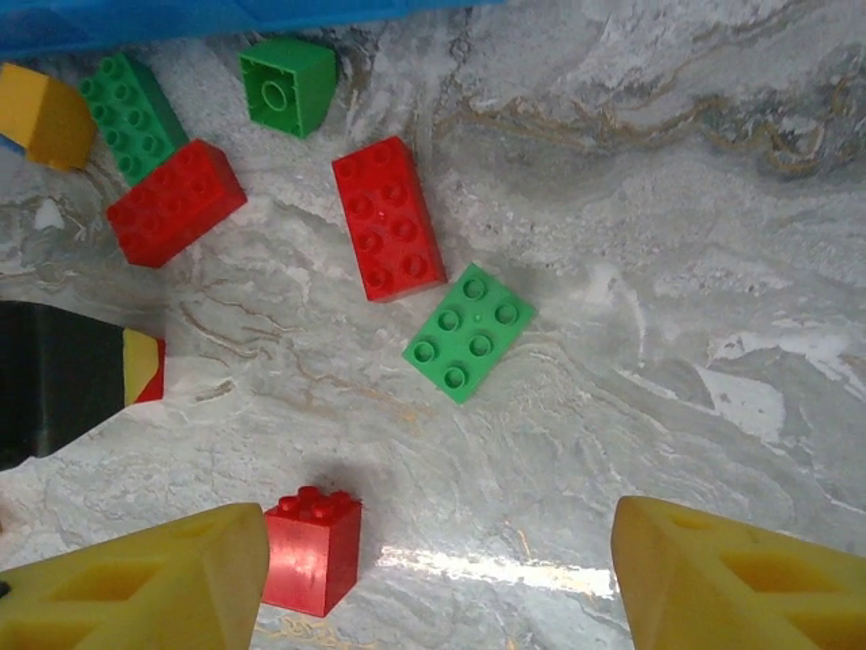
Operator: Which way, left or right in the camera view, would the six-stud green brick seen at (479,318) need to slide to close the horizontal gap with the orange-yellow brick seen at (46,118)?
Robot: left
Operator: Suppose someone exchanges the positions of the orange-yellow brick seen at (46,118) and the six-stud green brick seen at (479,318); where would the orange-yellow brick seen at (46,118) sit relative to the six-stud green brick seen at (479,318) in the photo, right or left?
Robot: right
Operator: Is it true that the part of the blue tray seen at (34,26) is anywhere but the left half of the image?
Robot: no
